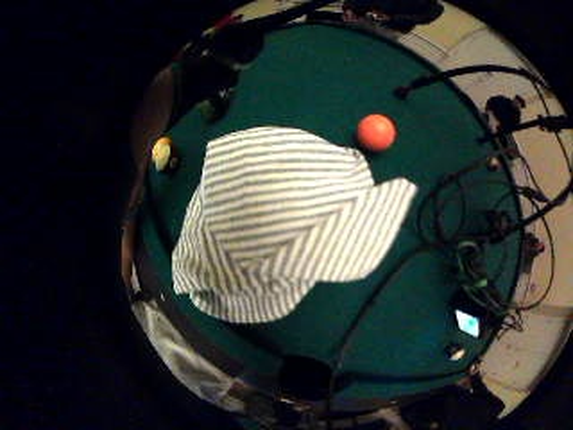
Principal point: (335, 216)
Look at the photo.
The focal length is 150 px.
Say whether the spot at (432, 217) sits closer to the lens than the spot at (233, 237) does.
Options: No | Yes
No
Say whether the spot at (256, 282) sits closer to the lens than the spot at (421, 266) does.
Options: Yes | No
Yes
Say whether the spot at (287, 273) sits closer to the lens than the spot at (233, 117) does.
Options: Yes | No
Yes
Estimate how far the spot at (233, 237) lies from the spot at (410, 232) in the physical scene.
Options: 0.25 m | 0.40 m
0.25 m
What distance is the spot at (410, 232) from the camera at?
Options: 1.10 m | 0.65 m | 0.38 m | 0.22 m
0.22 m
